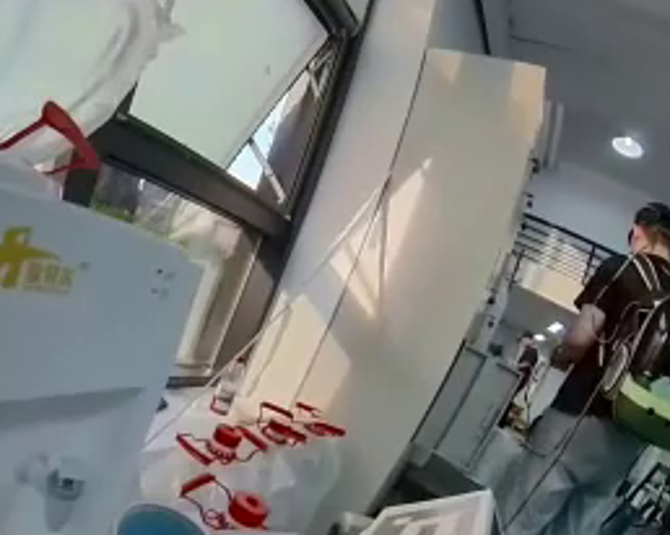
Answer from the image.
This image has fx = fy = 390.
Checking: how far is the surface at [331, 289] from the surface at [390, 341]? (Unit: m) Round it. Answer in JSON. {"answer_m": 0.3}
The surface at [260, 216] vs the surface at [224, 185], which is nearer the lens? Answer in JSON. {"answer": "surface at [224, 185]"}
What is the range offset of the surface at [331, 289] behind the surface at [141, 302]? (Unit: m) Round it. Answer in JSON. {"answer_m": 1.3}
I'd like the distance from the camera to the surface at [434, 331]. (Unit: m) Round it. Answer in JSON. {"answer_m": 1.4}
